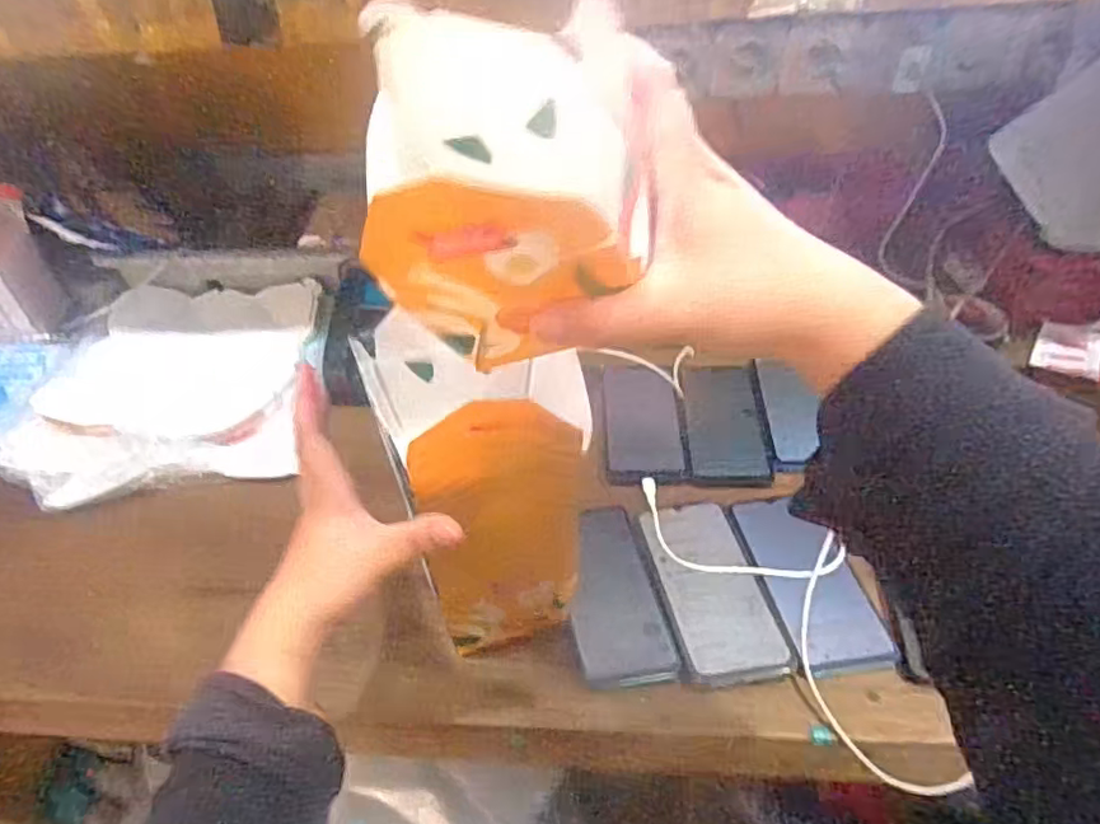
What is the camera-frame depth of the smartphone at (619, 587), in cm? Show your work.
Edge pixels: (589, 510), (639, 686)
True size across the view ~ 14.7 cm
Size in pixels = sqrt((639 - 589)**2 + (686 - 510)**2) = 183 px
Focal length ~ 720 px
Distance from the camera = focal length * true size / size in pixels = 720 * 14.7 / 183 = 57.8 cm
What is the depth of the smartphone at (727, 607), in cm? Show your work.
Edge pixels: (684, 506), (747, 682)
True size across the view ~ 15.0 cm
Size in pixels = sqrt((747 - 684)**2 + (682 - 506)**2) = 187 px
Distance from the camera = focal length * true size / size in pixels = 720 * 15.0 / 187 = 57.8 cm
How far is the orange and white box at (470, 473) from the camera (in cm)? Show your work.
Edge pixels: (393, 309), (510, 646)
True size across the view ~ 24.4 cm
Size in pixels = sqrt((510 - 393)**2 + (646 - 309)**2) = 357 px
Distance from the camera = focal length * true size / size in pixels = 720 * 24.4 / 357 = 49.2 cm
